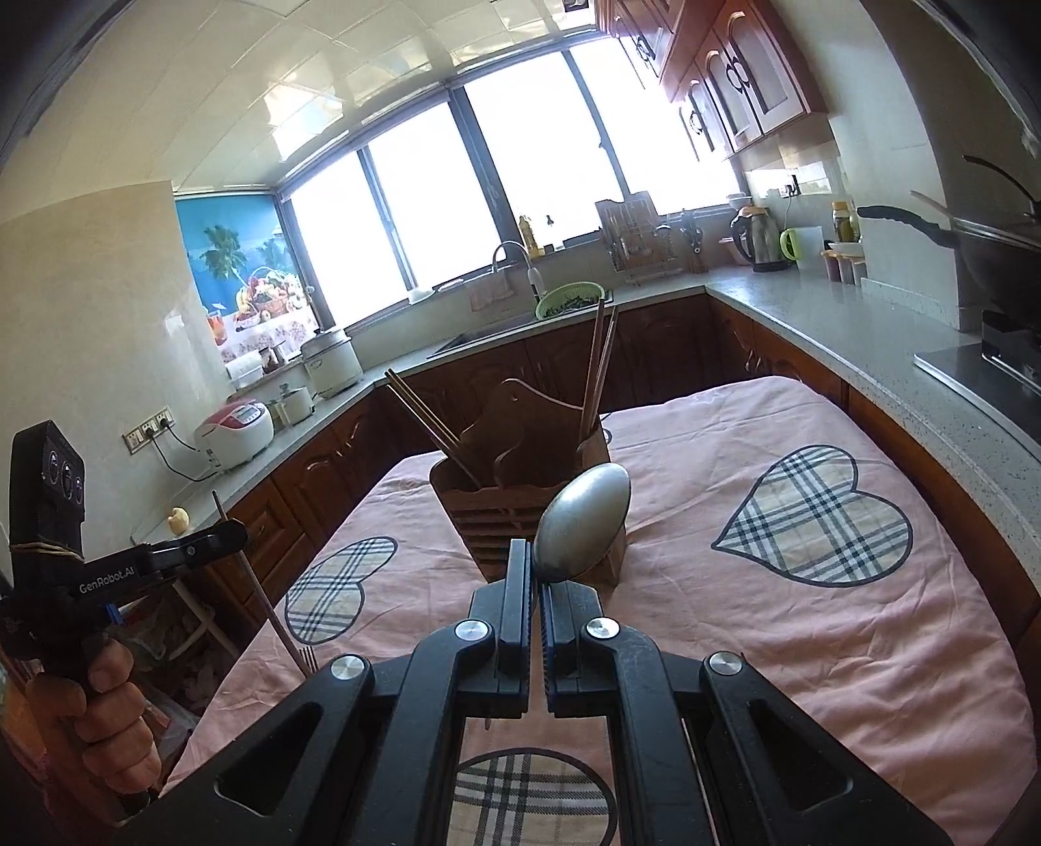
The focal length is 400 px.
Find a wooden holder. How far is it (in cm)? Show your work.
Position in the image: (496, 515)
Edge pixels: (456, 530), (570, 405)
Span in pixels = √((570 − 456)² + (530 − 405)²) = 169 px
Real span ≈ 14.7 cm
Distance = focal length × real span / span in pixels = 400 × 14.7 / 169 = 34.8 cm
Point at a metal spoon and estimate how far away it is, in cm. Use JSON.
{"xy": [583, 518], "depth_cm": 10.0}
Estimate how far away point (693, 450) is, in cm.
45.1
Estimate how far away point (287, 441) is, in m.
1.157
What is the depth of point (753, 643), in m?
0.215
